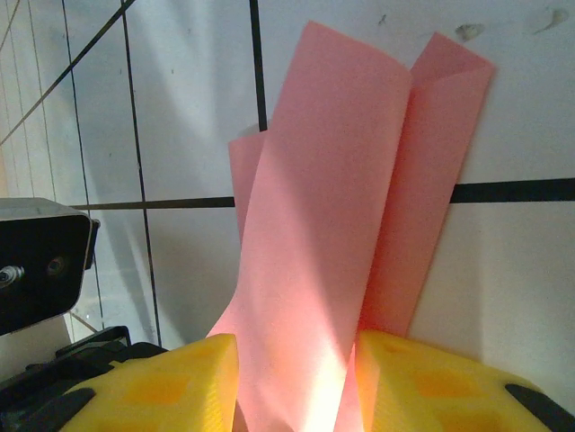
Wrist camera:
[INFO] range to the paper @ (332, 226) (centimeters): 9
[INFO] pixel (22, 256) z distance from camera (centimeters): 12
[INFO] the paper @ (332, 226) ↔ pixel (22, 256) distance (centimeters): 11
[INFO] estimated depth of pixel (324, 409) (centimeters): 10
